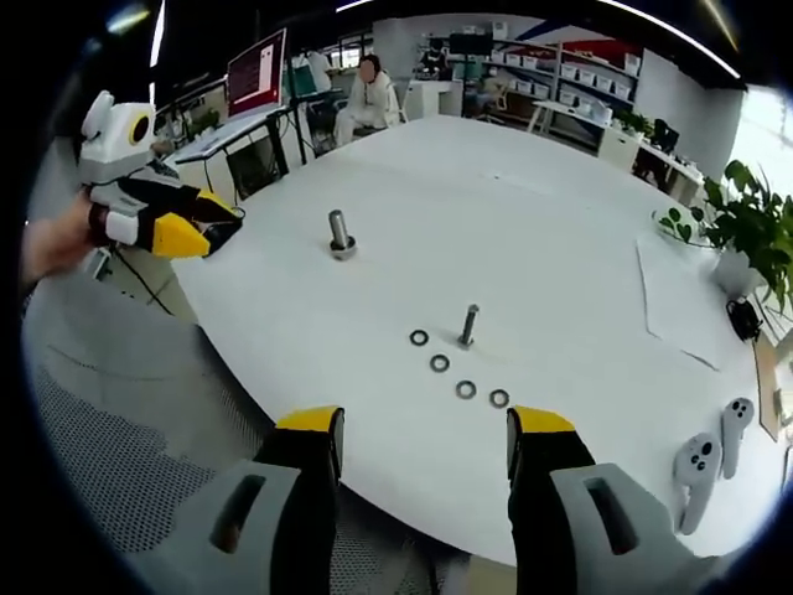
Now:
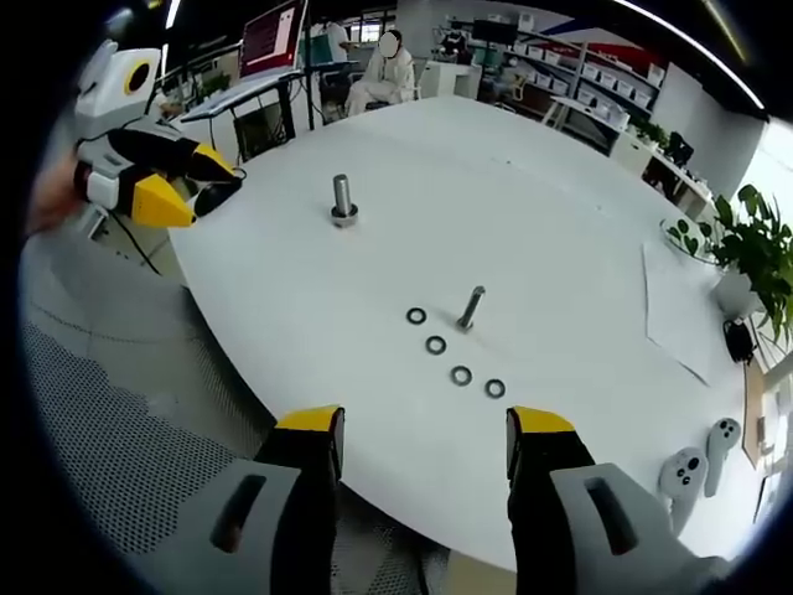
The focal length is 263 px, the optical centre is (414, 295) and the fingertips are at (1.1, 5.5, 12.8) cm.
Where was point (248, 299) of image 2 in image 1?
[259, 332]
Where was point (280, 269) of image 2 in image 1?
[287, 303]
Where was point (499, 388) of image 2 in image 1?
[503, 397]
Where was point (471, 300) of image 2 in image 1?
[467, 318]
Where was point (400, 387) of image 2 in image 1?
[408, 404]
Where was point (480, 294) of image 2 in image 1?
[474, 312]
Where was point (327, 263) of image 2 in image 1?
[330, 295]
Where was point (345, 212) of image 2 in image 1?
[343, 245]
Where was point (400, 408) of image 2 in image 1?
[409, 424]
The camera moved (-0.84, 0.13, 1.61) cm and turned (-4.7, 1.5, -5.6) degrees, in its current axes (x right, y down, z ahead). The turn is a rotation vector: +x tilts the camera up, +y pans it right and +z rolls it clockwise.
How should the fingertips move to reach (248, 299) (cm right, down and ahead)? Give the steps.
In image 1: (259, 332)
Lens distortion: too large to triangulate
Estimated depth ~ 25.2 cm
Right of the camera ~ -18.7 cm
Down from the camera ~ 0.4 cm
From the fingertips = (right, down, depth) - fingertips = (-18.7, 0.4, 25.2) - (1.1, 5.5, 12.8) = (-19.8, -5.1, 12.4) cm
Would the fingertips close on that exact spot? no
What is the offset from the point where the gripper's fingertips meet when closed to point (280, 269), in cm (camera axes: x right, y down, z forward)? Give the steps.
In image 1: (287, 303)
Lens distortion: small
With the camera's turn undone = (287, 303) rotated by (4.7, -1.5, 5.6) degrees = (279, 268)
Parallax in x = 279 - 280 = -1 px, too small to triangulate
Estimated depth ~ 28.0 cm
Right of the camera ~ -15.8 cm
Down from the camera ~ -3.1 cm
From the fingertips = (right, down, depth) - fingertips = (-15.8, -3.1, 28.0) - (1.1, 5.5, 12.8) = (-16.9, -8.6, 15.2) cm
Would the fingertips close on that exact spot? no
